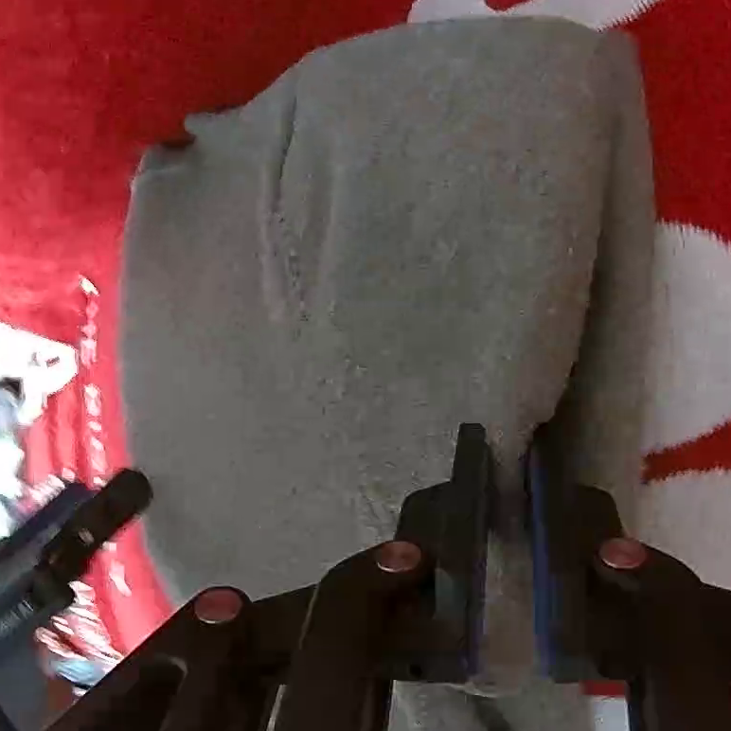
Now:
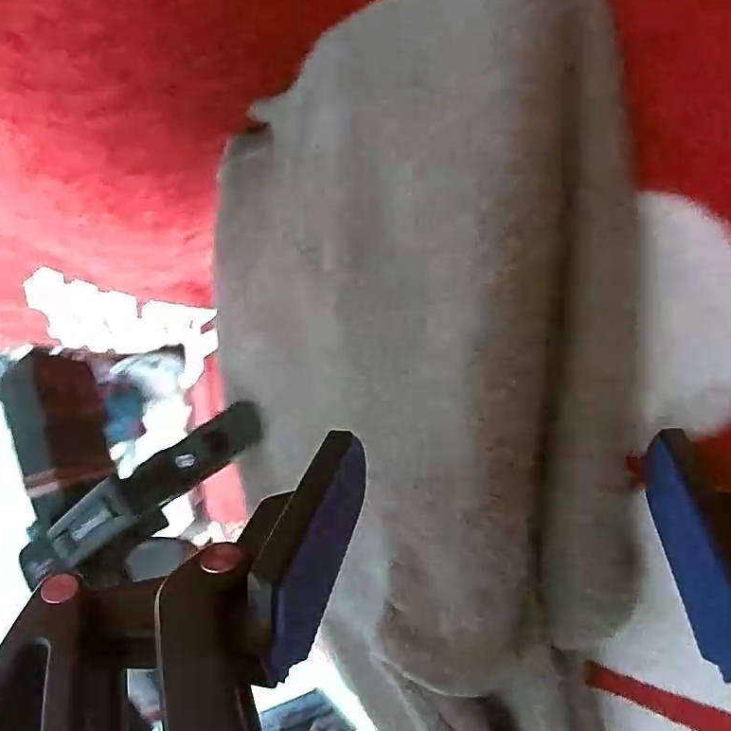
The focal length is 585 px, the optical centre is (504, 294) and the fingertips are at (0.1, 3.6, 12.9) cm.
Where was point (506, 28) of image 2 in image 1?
[567, 69]
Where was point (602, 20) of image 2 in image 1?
[636, 77]
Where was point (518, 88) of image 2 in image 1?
[578, 118]
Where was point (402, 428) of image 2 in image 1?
[428, 426]
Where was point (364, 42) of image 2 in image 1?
[373, 65]
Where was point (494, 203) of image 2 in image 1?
[552, 214]
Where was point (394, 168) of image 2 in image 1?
[419, 178]
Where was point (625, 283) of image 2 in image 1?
[646, 297]
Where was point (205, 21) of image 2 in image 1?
[194, 13]
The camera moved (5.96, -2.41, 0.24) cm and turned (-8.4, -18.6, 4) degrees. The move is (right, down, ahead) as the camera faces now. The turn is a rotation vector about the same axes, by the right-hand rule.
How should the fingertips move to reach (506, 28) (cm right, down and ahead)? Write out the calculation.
In image 1: (567, 69)
Lens distortion: large, but it mostly cancels out here
With the camera's turn undone = (567, 69) rotated by (8.4, 18.6, -4) degrees = (764, -76)
Parallax in x = 764 - 506 = 258 px
Pixels from centre = 764 - 504 = 260 px
Depth = (focal length × move right - pixels from centre × move ahead) / parallax = (585 × 5.96 - 260 × 0.24) / 258 = (3486.6 - 62.4) / 258 = 3424.2 / 258 = 13.3 cm
Right of the camera ≈ 0.0 cm
Down from the camera ≈ -6.5 cm
From the fingertips = (right, down, depth) - fingertips = (0.0, -6.5, 13.3) - (0.1, 3.6, 12.9) = (-0.1, -10.1, 0.4) cm
Between the fingers? no
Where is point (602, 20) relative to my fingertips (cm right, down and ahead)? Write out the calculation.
In image 1: (636, 77)
Lens distortion: large, but it mostly cancels out here
With the camera's turn undone = (636, 77) rotated by (8.4, 18.6, -4) degrees = (857, -87)
Parallax in x = 857 - 602 = 255 px
Pixels from centre = 857 - 504 = 353 px
Depth = (focal length × move right - pixels from centre × move ahead) / parallax = (585 × 5.96 - 353 × 0.24) / 255 = (3486.6 - 84.72) / 255 = 3401.88 / 255 = 13.3 cm
Right of the camera ≈ 2.5 cm
Down from the camera ≈ -6.8 cm
From the fingertips = (right, down, depth) - fingertips = (2.5, -6.8, 13.3) - (0.1, 3.6, 12.9) = (2.4, -10.4, 0.4) cm
Between the fingers? no
